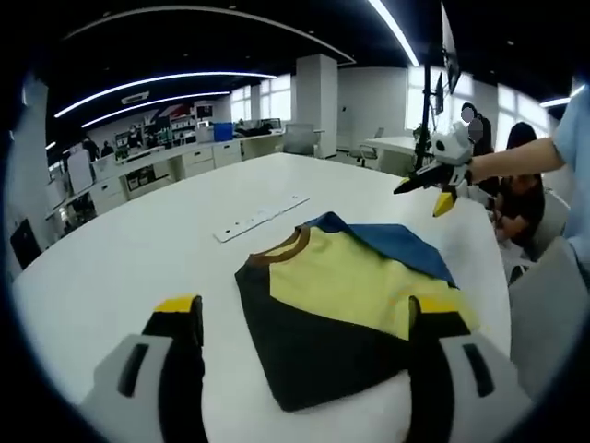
The distance between the camera and the folded garment seen at (x=341, y=305) comes out to 235 mm.
The z-distance from the camera to the white strip seen at (x=261, y=217) is 464 mm.
Looking through the camera, the spot at pixel (x=455, y=138) is about 248 mm away.
The spot at pixel (x=254, y=74) appears at a camera distance of 4408 mm.
The estimated distance from the folded garment seen at (x=341, y=305) to the white strip seen at (x=261, y=217) is 299 mm.
